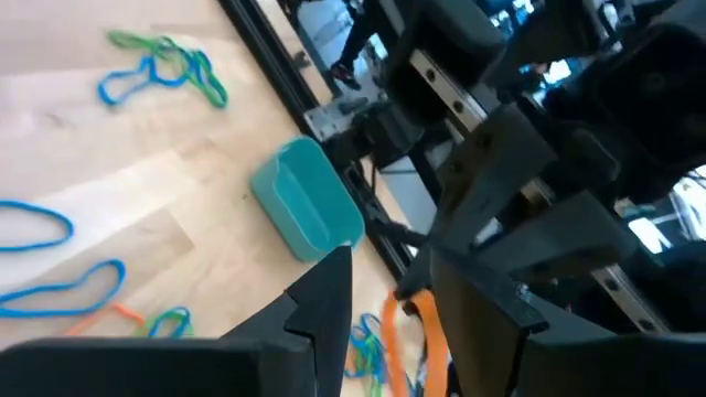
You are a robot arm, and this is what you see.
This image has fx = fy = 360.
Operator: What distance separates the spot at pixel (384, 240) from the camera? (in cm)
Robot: I'd estimate 62.3 centimeters.
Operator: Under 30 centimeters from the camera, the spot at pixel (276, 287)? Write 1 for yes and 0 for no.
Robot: 0
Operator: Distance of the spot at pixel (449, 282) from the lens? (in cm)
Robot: About 8.8 centimeters.
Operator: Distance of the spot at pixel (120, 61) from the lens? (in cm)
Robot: Around 35.4 centimeters.
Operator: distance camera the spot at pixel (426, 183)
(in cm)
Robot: I'd say 95.8 centimeters.
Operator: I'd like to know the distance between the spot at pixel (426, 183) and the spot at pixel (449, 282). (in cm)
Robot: 88.8 centimeters or so.
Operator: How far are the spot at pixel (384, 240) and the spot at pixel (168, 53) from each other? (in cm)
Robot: 41.7 centimeters or so.
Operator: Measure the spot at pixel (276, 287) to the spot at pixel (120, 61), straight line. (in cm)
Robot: The distance is about 28.3 centimeters.
